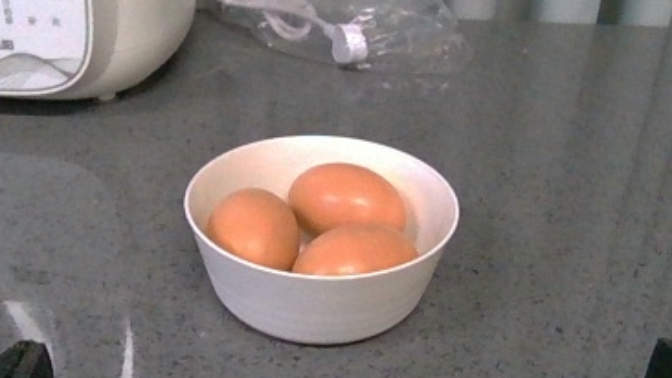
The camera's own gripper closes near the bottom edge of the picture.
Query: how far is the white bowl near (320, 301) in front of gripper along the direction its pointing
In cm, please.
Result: 14.9
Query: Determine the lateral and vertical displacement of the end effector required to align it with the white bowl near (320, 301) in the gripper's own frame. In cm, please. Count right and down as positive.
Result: 0.9, 10.7
